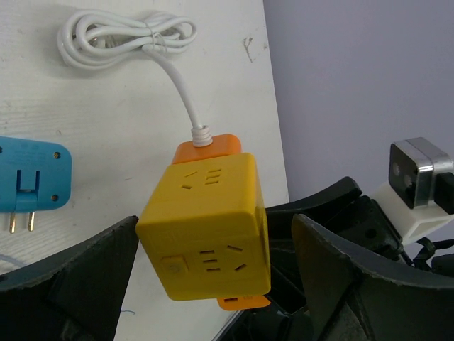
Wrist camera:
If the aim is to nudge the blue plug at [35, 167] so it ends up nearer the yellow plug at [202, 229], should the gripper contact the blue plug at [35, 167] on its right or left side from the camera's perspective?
left

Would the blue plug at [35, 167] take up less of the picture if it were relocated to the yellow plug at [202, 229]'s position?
no

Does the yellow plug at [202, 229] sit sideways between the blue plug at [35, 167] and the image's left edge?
no

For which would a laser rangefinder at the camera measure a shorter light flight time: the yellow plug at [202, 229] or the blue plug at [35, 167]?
the yellow plug

